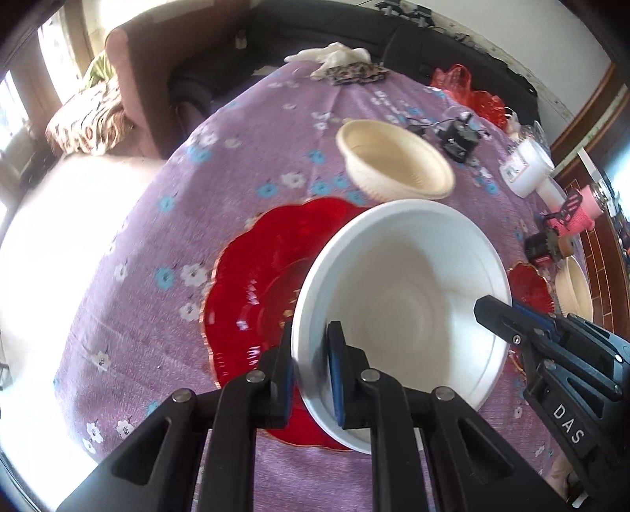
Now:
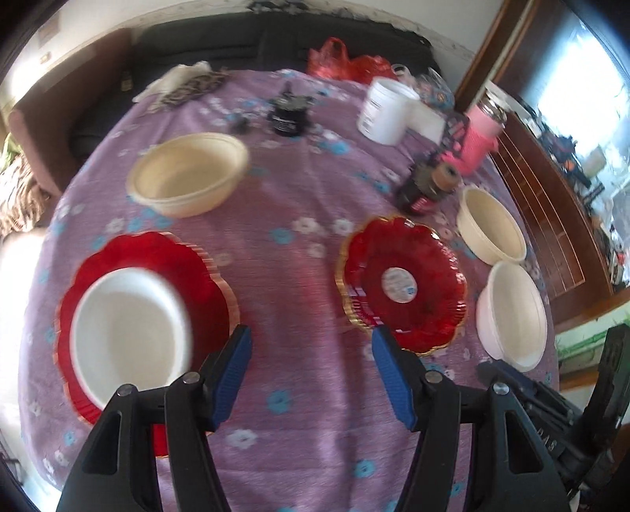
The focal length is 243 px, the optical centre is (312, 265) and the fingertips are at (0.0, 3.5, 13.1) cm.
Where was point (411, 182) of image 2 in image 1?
[542, 241]
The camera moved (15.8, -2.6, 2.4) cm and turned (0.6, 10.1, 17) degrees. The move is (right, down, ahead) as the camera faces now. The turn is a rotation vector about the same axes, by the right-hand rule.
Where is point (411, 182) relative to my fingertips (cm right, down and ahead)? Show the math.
Same point in image 1: (542, 241)
Lens distortion: too large to triangulate
Estimated depth ≈ 28.3 cm
Right of the camera ≈ 12.8 cm
Down from the camera ≈ -10.8 cm
Offset = (right, down, depth) − fingertips = (12.8, -10.8, 28.3) − (0.0, 3.5, 13.1) = (12.8, -14.3, 15.2) cm
Between the fingers? no
